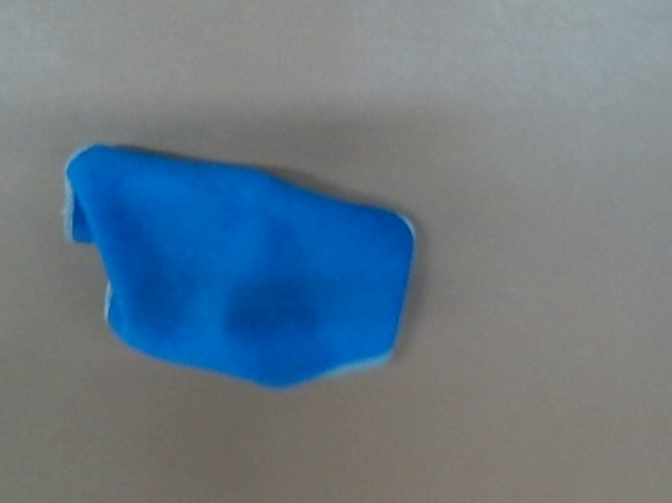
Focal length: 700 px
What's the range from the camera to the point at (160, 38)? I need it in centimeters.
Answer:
44 cm.
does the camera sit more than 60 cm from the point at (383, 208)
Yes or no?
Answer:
No.
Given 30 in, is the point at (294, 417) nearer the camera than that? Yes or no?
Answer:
Yes.
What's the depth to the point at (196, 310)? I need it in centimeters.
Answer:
44 cm.
